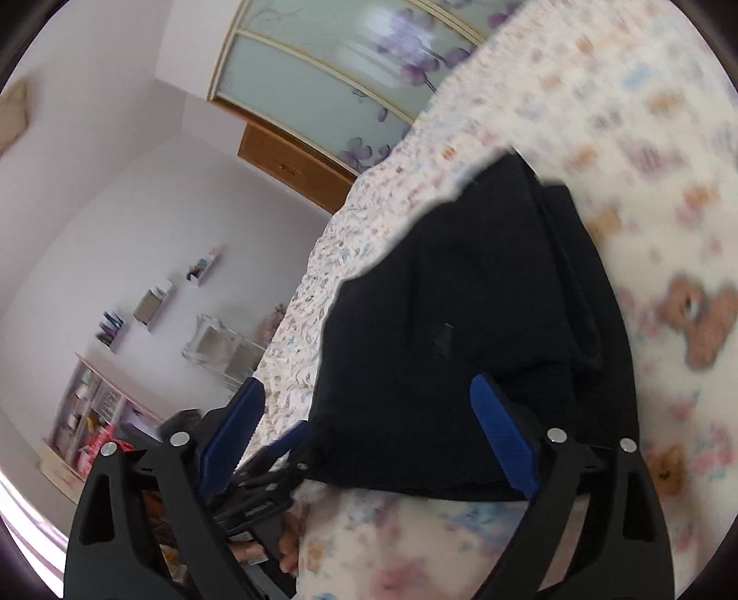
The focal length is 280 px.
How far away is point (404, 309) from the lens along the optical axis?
205 millimetres

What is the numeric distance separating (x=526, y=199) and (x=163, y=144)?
13.440 ft

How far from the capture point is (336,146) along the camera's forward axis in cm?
219.9

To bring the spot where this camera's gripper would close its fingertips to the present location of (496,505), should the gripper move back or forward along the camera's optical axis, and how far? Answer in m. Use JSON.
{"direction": "back", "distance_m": 0.040}

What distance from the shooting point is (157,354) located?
187.2cm

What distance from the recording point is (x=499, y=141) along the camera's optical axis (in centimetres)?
26.9

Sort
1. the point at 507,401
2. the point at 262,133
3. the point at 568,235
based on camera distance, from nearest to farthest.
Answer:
1. the point at 507,401
2. the point at 568,235
3. the point at 262,133

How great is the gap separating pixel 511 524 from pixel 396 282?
0.633 ft

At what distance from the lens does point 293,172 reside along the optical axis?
122.80 inches

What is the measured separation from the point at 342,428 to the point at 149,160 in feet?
12.598

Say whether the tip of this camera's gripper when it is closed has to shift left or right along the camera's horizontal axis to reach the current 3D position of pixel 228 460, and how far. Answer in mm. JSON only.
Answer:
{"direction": "left", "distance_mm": 46}

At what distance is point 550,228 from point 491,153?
212 mm

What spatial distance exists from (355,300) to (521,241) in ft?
0.632

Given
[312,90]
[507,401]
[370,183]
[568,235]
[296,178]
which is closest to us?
[507,401]

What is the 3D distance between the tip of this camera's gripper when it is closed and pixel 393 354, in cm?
6.5

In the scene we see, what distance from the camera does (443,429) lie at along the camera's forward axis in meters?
0.130

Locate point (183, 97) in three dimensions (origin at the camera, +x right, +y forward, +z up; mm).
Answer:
(-2309, 2266, 2507)

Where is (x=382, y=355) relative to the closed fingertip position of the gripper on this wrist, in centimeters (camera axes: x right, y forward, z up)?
(0.7, 7.5, -0.3)

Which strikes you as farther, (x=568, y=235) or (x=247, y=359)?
(x=247, y=359)

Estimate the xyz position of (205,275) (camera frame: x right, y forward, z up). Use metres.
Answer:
(-1.569, 2.377, 0.235)

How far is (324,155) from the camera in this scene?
2.295m

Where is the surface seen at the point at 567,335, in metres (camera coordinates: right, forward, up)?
(0.073, 0.088, -0.013)

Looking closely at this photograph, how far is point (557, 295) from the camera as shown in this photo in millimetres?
98

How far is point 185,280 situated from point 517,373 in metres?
2.797

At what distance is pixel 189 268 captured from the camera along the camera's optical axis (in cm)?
231.2

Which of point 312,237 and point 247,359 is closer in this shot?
point 247,359

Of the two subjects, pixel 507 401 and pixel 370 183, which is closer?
pixel 507 401
